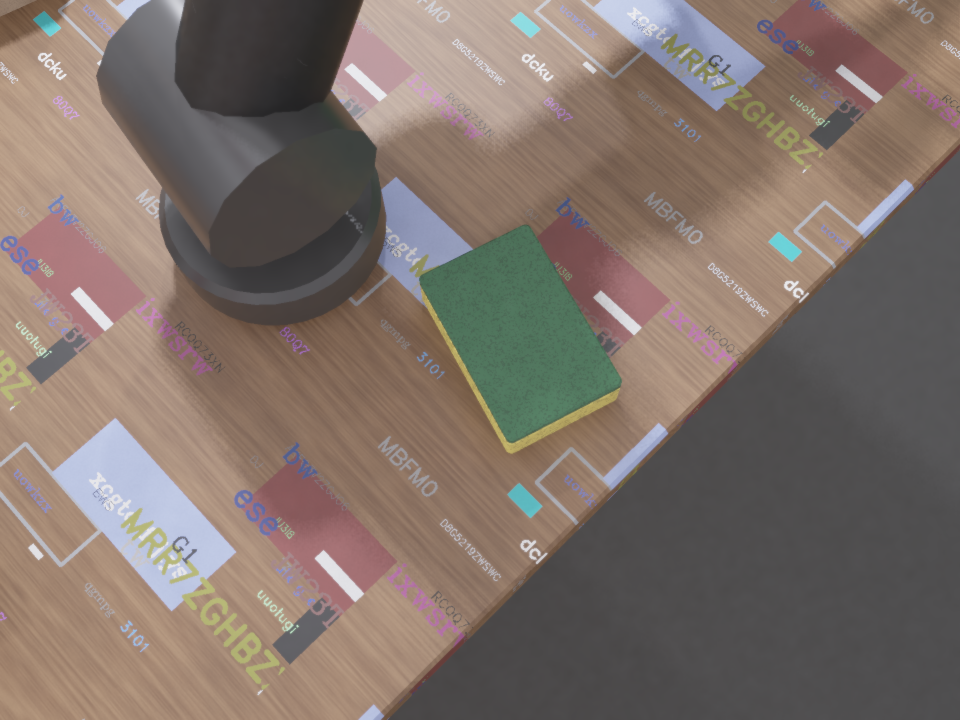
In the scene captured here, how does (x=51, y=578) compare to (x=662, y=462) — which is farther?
(x=662, y=462)

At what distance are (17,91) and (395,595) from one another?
33.1 cm

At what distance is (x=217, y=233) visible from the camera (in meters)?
0.444

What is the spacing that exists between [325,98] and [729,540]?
0.853m

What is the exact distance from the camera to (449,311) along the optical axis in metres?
0.526

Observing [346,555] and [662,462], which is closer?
[346,555]

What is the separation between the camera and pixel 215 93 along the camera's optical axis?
0.425 meters

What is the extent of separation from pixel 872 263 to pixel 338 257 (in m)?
0.912

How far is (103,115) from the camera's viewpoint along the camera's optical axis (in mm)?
591

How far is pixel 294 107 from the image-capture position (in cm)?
43.2

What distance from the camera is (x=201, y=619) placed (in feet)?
1.665

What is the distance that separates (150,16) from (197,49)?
0.141 feet

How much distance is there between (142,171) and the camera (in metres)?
0.580

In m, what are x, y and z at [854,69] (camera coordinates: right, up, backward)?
(0.194, 0.151, -0.593)

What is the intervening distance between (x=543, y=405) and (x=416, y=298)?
0.090m

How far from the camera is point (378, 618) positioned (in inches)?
19.93

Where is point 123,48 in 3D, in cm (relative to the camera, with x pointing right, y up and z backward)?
(-14.0, 12.2, -44.8)

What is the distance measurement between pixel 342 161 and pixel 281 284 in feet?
0.275

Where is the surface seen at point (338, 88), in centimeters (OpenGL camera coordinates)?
(-7.4, 14.1, -59.4)

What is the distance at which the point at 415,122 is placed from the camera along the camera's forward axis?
0.587 m

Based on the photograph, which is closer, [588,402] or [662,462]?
[588,402]
